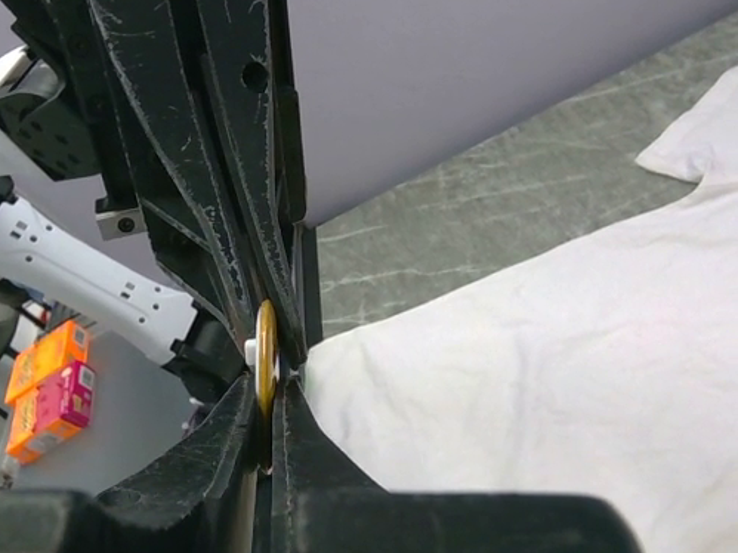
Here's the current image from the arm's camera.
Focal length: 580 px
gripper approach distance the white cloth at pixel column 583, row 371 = 18.6 centimeters
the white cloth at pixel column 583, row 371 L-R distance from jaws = Right 24.2 centimeters
